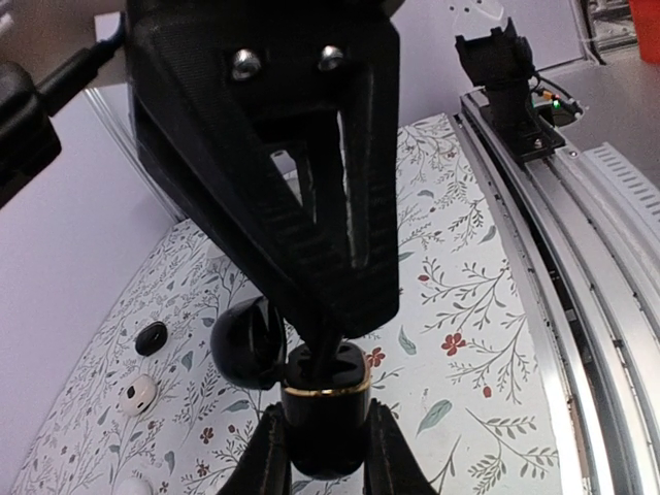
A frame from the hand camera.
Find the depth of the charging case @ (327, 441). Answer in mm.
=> about 71 mm
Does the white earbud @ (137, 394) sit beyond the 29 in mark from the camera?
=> nope
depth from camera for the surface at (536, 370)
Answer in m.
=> about 0.189 m
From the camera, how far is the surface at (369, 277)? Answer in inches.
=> about 3.0 in
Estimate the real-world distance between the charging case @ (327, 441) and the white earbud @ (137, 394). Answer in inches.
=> about 14.2 in
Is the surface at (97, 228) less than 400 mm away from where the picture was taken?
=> nope
